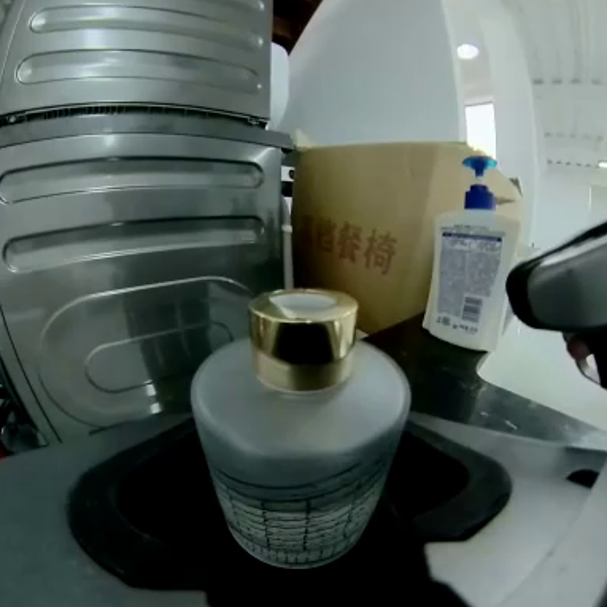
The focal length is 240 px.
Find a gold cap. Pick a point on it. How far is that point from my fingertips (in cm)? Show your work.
Where the fingertips would meet: pixel (306, 410), depth ≈ 11.0 cm
Gold cap: pixel (302, 329), depth ≈ 7.4 cm
Forward = object depth − fingertip depth = 7.4 − 11.0 = -3.6 cm
Right of the fingertips ≈ -0.4 cm
Down from the fingertips ≈ -4.4 cm
Distance = √(forward² + right² + down²) = √((-3.6)² + (-0.4)² + (-4.4)²) = 5.7 cm
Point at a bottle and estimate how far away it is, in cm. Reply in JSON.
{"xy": [474, 240], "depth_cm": 19.4}
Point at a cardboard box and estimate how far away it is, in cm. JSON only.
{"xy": [366, 202], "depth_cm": 49.1}
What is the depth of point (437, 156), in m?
0.357
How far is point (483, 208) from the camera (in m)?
0.193
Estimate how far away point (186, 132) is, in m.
0.299
